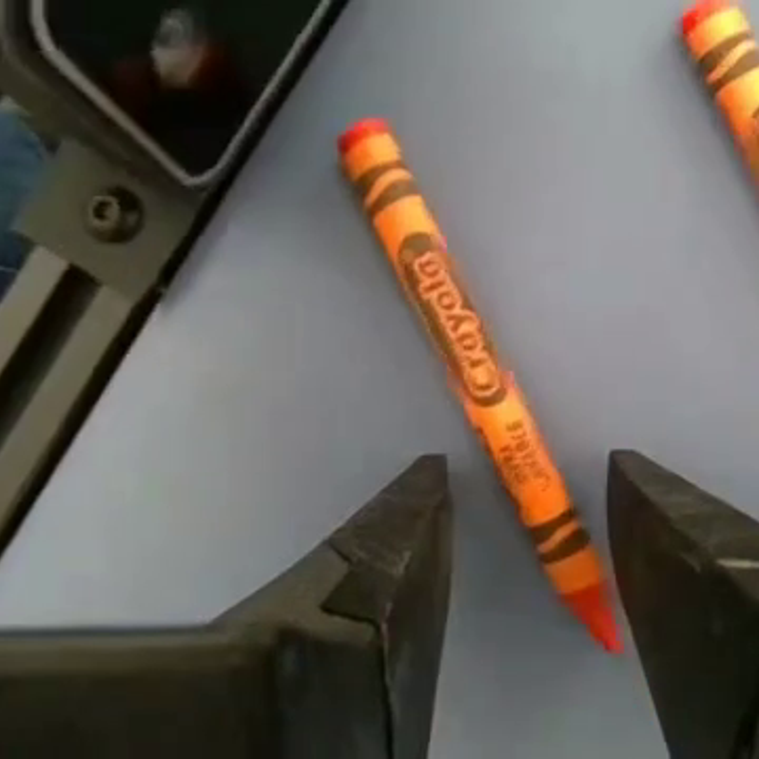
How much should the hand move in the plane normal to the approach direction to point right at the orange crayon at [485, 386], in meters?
0.007 m to the left and 0.017 m up

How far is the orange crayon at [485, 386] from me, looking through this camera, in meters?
0.107 m

